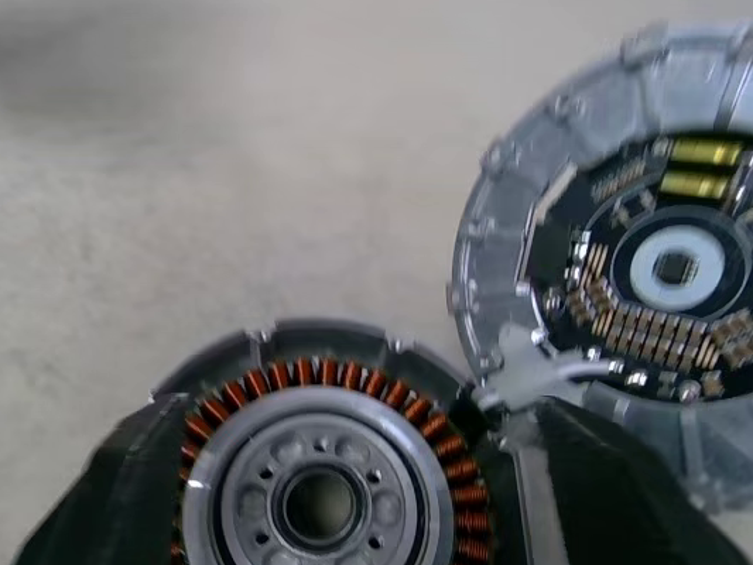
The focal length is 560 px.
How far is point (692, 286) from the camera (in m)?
0.10
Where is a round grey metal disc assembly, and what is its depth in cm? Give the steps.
Location: (317, 514)
Endpoints: (182, 525), (452, 525)
Size in the image = 452 - 182 = 270 px
Actual size ~ 5.2 cm
Distance from the camera = focal length * actual size / size in the image = 560 * 5.2 / 270 = 10.8 cm
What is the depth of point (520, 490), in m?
0.11
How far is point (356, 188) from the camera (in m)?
0.19
